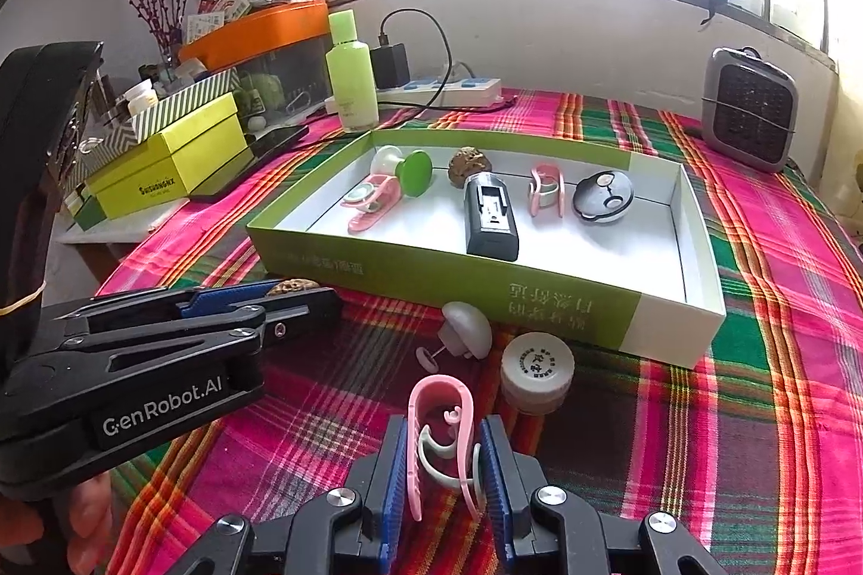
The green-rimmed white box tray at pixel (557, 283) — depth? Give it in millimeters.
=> 132 millimeters
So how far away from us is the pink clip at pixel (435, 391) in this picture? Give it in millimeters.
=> 124 millimeters
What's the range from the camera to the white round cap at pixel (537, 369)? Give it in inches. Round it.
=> 5 inches
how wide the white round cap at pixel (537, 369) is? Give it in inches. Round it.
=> 1 inch
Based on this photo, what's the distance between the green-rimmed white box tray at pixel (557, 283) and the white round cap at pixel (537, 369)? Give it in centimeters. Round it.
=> 3 centimeters
